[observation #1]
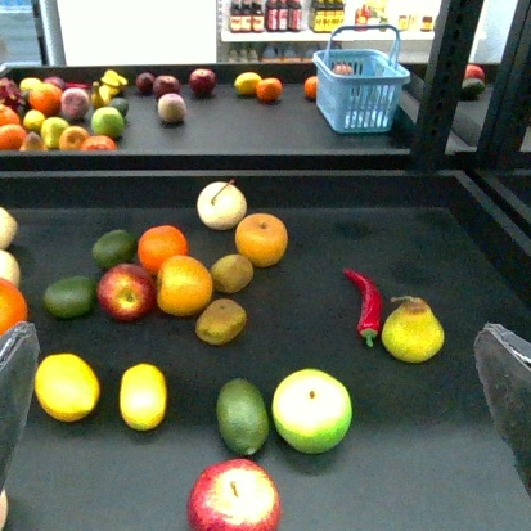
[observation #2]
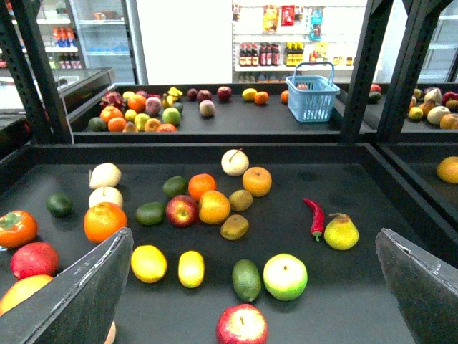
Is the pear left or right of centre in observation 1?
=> right
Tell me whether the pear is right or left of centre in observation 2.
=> right
